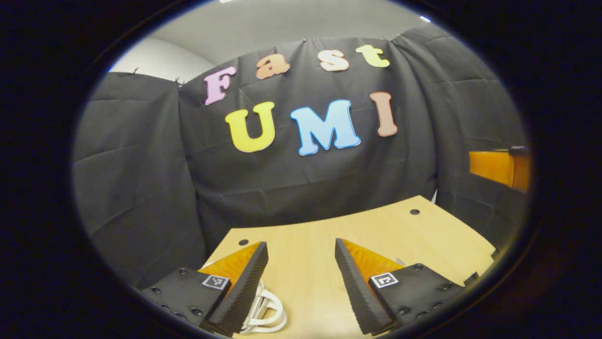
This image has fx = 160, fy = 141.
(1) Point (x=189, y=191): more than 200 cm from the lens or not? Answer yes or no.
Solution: no
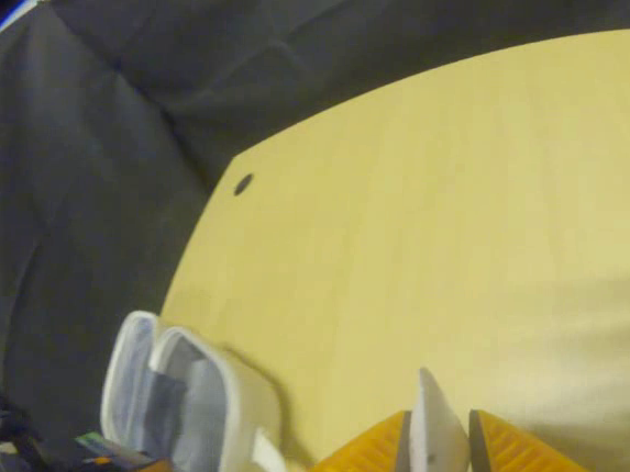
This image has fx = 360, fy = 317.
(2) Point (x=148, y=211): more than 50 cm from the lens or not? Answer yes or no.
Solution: yes
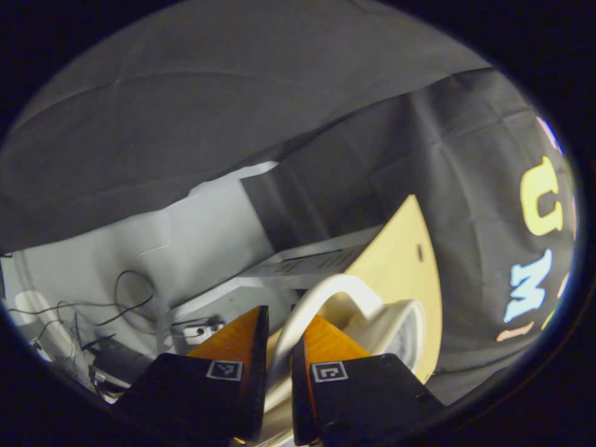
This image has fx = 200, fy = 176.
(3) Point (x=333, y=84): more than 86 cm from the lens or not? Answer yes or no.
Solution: no
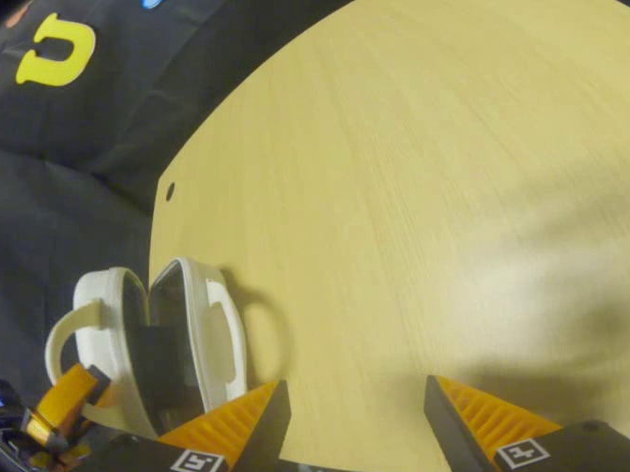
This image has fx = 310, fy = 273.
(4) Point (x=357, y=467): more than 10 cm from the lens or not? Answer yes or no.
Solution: yes
